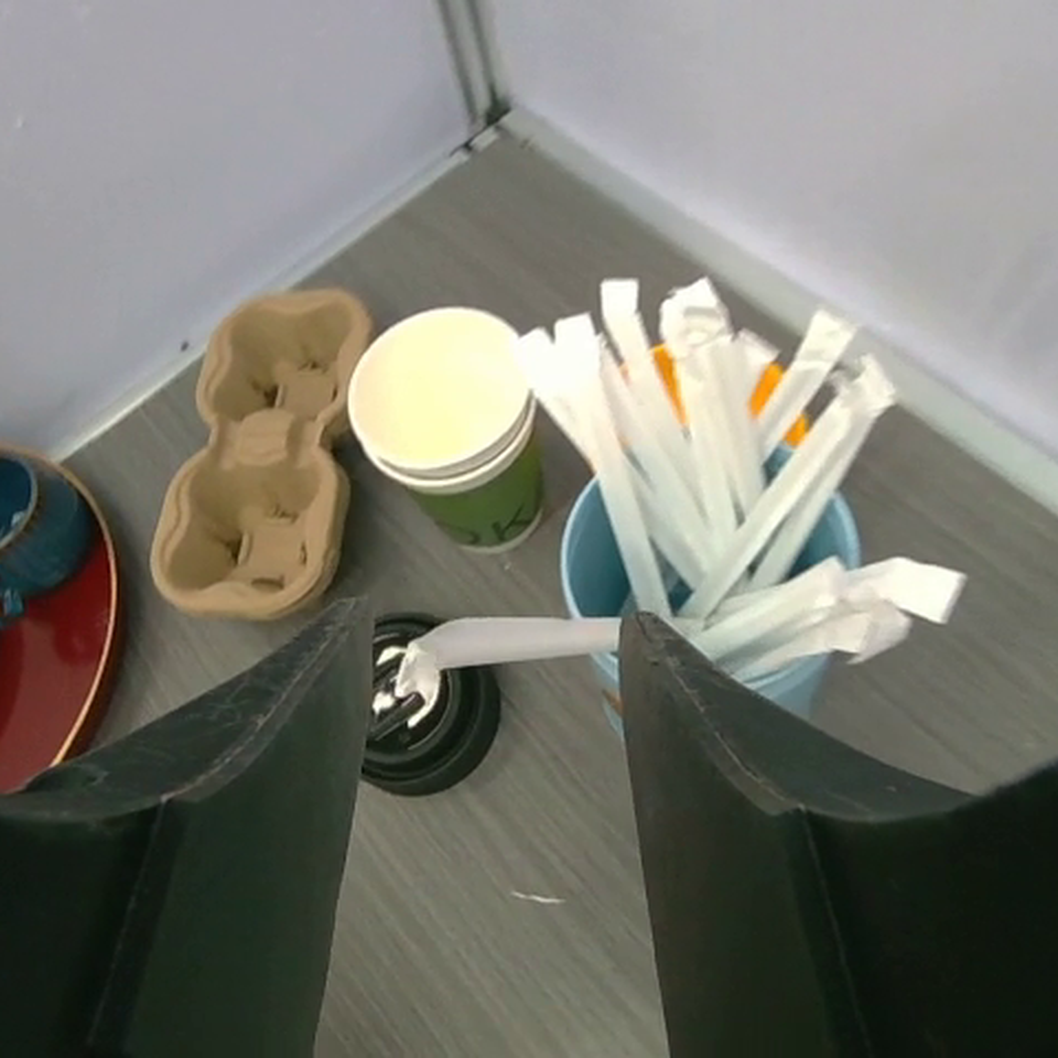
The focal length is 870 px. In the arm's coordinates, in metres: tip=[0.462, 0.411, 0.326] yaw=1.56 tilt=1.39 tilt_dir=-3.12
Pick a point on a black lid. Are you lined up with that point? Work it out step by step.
Black lid: pixel (419, 759)
Going straight down, the gripper lands at: (617, 877)
Error right in the picture: about -0.089 m
Error up in the picture: about 0.050 m
Picture right, in the arm's axes = (cos(yaw), sin(yaw)) = (cos(1.56), sin(1.56)) = (0.011, 1.000)
Picture up, in the arm's axes = (-sin(yaw), cos(yaw)) = (-1.000, 0.011)
Move = error right * picture right + error up * picture up = -0.089 * (0.011, 1.000) + 0.050 * (-1.000, 0.011) = (-0.051, -0.088) m
New position = tip + move = (0.462, 0.411) + (-0.051, -0.088) = (0.411, 0.323) m
Length of the move = sqrt((-0.051)^2 + (-0.088)^2) = 0.102 m
Lined up (within 0.02 m)? 0.102 >= 0.02, so no
